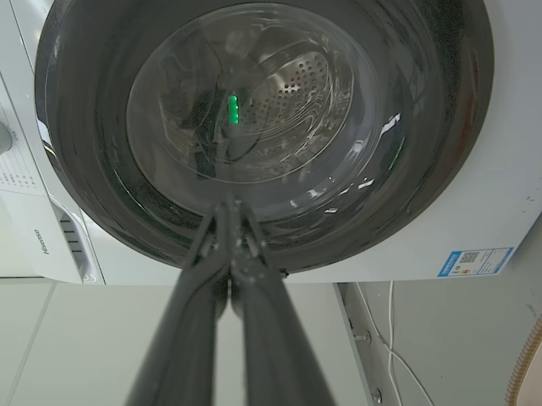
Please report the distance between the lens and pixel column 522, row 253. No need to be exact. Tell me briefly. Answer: Looks like 673 millimeters.
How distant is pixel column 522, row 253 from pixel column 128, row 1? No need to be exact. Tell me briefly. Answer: Just about 726 millimeters.
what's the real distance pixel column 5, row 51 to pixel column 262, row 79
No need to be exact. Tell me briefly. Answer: Looks like 294 millimeters.
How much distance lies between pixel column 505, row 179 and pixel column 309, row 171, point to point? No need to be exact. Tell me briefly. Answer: Somewhere around 279 millimeters.
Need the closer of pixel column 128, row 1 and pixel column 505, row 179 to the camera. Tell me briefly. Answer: Pixel column 128, row 1 is nearer.
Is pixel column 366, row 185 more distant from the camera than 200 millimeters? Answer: Yes.
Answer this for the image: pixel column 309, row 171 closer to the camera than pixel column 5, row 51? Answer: No.
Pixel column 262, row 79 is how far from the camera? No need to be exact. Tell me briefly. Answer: It's roughly 424 millimeters from the lens.
